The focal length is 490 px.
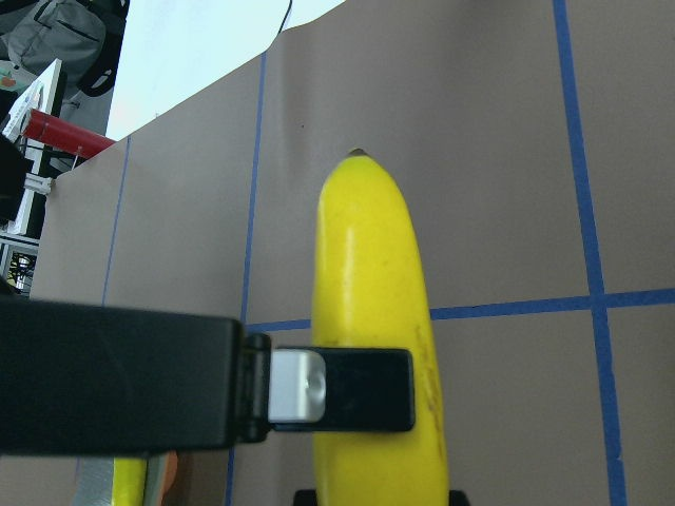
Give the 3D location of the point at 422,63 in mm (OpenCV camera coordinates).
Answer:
(88, -194, 503)

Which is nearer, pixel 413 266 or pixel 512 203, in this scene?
pixel 413 266

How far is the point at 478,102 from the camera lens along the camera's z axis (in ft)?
1.475

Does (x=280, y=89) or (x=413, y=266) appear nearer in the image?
(x=413, y=266)

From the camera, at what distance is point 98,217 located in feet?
3.177

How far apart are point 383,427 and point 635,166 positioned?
329 millimetres

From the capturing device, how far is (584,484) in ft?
1.077

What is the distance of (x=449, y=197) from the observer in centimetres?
44.8

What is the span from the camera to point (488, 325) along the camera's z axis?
1.302ft

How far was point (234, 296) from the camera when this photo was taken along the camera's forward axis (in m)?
0.627

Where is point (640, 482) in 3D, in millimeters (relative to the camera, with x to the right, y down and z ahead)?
(193, 148, 308)

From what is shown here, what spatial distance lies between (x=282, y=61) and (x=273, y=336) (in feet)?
1.229

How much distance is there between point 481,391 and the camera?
15.33 inches

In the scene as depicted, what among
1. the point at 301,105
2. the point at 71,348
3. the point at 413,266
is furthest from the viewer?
the point at 301,105

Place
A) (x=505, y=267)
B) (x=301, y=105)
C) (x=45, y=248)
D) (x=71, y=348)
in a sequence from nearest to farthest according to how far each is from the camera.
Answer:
(x=71, y=348) → (x=505, y=267) → (x=301, y=105) → (x=45, y=248)

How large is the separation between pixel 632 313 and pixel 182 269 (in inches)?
22.87

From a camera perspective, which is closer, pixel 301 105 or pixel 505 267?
pixel 505 267

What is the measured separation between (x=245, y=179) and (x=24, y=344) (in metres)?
0.610

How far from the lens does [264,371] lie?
9.3 cm

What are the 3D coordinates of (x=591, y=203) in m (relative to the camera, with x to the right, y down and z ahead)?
(0.191, -0.036, 0.366)

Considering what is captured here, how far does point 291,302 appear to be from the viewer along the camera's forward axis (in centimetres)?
55.6

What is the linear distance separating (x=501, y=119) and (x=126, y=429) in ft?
1.386

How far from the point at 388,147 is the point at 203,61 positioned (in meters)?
0.711
